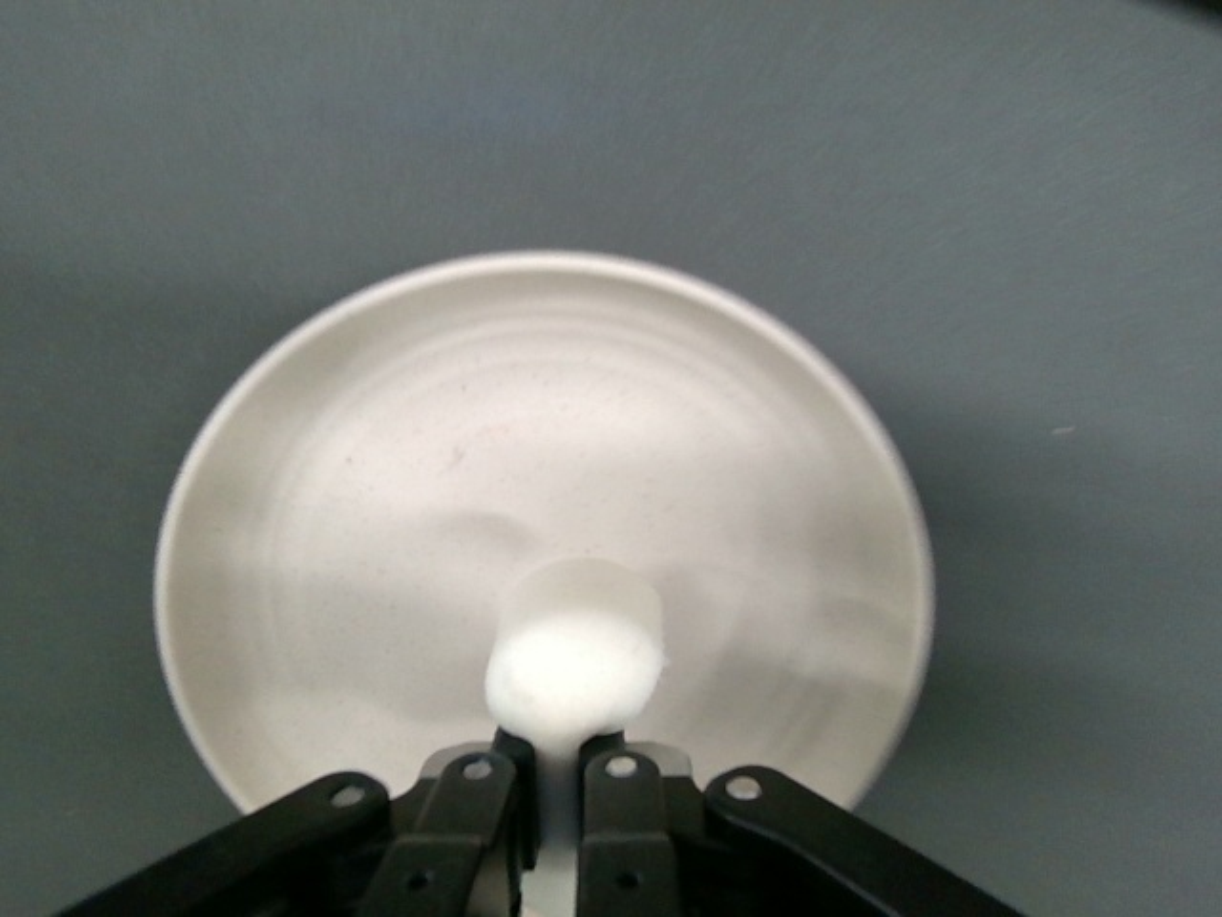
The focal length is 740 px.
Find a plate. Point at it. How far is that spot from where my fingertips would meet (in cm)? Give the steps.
Where the fingertips would meet: at (570, 746), depth: about 16.4 cm
Plate: at (489, 419), depth: about 19.5 cm
Ahead = object depth - fingertip depth = 19.5 - 16.4 = 3.1 cm
Right of the fingertips: about -2.3 cm
Down from the fingertips: about -7.5 cm
Total distance = sqrt(ahead^2 + right^2 + down^2) = sqrt(3.1^2 + (-2.3)^2 + (-7.5)^2) = 8.4 cm
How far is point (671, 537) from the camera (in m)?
0.206
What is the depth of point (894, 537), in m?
0.192
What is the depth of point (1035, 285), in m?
0.194
